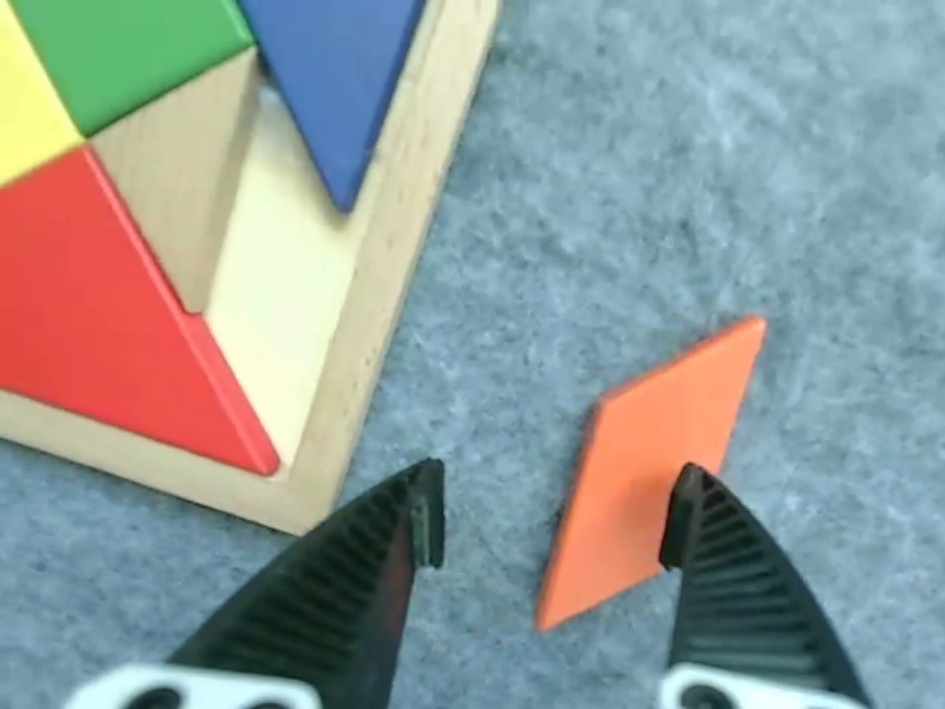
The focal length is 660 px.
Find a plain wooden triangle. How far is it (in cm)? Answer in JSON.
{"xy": [172, 155], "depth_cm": 12.1}
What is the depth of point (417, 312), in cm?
13.2
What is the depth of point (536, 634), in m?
0.14
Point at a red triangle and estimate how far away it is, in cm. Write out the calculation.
Pixel: (104, 346)
Endpoints: (34, 398), (178, 304)
Apparent size = sqrt((178 - 34)^2 + (398 - 304)^2) = 172 px
True size ≈ 3.5 cm
Depth = focal length * true size / apparent size = 660 * 3.5 / 172 = 13.4 cm
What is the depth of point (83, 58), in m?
0.12
